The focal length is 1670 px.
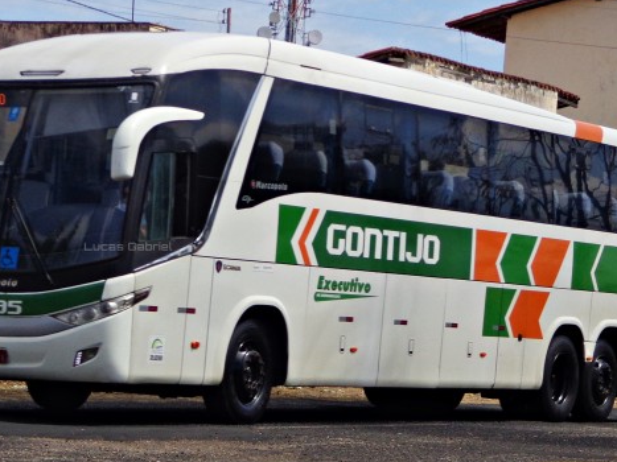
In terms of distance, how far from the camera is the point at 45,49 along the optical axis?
1507 cm

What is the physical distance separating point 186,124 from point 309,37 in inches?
1062

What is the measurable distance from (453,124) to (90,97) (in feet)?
17.2

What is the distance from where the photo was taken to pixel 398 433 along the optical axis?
593 inches

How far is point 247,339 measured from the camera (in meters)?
15.3

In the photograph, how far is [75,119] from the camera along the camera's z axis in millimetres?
14355

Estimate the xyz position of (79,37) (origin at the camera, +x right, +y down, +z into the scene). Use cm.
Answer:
(-210, -178, 1536)

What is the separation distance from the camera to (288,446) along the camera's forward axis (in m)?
12.4

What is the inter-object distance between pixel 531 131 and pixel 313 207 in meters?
4.85

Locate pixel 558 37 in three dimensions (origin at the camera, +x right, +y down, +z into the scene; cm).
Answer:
(707, -548, 4745)

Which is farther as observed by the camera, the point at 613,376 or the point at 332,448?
the point at 613,376

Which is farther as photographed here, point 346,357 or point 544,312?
point 544,312

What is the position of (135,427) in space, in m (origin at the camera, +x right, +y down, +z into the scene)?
(-1.48, 1.68, 14.32)

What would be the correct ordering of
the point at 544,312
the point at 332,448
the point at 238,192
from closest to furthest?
1. the point at 332,448
2. the point at 238,192
3. the point at 544,312

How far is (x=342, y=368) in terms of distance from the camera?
1665 cm

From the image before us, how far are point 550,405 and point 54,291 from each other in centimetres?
829

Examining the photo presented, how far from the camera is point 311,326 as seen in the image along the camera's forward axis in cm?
1613

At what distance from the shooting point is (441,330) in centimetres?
1822

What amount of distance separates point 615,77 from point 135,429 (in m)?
33.9

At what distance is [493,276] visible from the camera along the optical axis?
746 inches

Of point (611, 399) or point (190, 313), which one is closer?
point (190, 313)

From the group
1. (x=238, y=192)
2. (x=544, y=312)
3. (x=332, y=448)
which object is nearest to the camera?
(x=332, y=448)

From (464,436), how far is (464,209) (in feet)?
12.6
